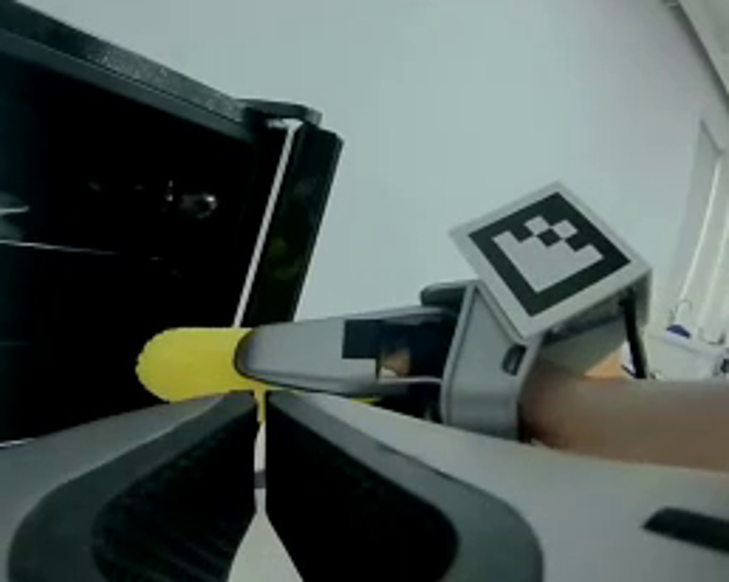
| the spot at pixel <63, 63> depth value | 199 millimeters |
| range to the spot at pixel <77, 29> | 195 millimeters |
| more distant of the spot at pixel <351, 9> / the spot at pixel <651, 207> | The spot at pixel <651, 207> |
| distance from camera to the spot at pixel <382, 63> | 1085 millimeters |
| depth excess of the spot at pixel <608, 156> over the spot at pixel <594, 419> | 1694 millimeters |
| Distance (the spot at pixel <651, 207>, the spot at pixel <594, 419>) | 2668 millimeters |
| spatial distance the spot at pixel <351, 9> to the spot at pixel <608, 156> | 1479 millimeters |
